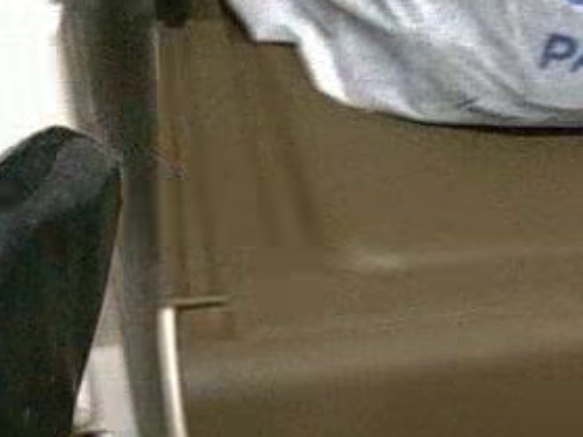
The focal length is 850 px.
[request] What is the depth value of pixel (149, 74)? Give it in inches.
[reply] 14.2in.
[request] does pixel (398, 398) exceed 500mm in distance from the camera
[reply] No.
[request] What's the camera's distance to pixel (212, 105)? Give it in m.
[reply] 0.323m.
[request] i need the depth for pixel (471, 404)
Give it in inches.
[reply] 8.9in.
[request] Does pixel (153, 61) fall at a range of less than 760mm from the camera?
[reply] Yes.
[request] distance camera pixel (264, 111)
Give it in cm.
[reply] 33.4cm.
